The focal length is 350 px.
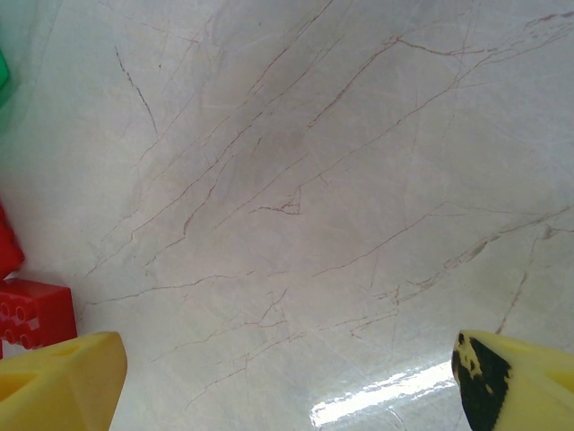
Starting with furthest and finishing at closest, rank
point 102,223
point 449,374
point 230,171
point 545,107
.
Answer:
point 102,223
point 230,171
point 449,374
point 545,107

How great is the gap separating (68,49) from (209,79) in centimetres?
9.1

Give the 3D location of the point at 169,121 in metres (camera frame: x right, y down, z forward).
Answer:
(-0.049, -0.041, 0.152)

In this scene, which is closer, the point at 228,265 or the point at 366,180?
the point at 366,180

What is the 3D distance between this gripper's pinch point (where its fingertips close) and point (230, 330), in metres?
0.067

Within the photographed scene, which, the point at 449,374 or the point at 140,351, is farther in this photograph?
the point at 140,351

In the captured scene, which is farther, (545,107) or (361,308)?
(361,308)

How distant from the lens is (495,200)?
10.1cm

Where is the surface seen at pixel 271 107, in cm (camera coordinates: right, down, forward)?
(-0.4, -4.0, 12.9)

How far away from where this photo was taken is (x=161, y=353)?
17.7 cm

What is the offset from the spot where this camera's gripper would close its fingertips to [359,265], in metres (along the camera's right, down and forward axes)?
(0.025, -0.018, 0.030)

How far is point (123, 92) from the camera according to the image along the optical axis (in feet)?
0.532

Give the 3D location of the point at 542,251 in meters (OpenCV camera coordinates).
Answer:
(0.072, 0.010, 0.098)

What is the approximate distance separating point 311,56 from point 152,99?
7.6 centimetres

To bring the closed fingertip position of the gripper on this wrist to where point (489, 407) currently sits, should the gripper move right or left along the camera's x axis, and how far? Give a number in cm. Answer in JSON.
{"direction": "right", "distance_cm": 4.5}

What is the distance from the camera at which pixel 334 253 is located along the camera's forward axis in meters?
0.126

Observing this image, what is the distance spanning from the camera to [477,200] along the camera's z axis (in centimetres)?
10.3

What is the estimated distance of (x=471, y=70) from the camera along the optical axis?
99 millimetres

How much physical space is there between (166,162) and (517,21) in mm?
133

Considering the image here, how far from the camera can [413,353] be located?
11.8 centimetres

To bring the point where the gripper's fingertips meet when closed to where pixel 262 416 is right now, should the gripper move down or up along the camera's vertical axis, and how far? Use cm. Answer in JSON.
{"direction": "down", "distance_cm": 5.2}

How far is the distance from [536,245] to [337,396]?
0.087 metres

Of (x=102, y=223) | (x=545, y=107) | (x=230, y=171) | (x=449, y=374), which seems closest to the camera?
(x=545, y=107)

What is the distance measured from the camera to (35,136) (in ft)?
0.653

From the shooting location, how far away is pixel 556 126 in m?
0.092

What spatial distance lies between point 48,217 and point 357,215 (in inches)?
7.22

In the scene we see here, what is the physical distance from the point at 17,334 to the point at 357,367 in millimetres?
193
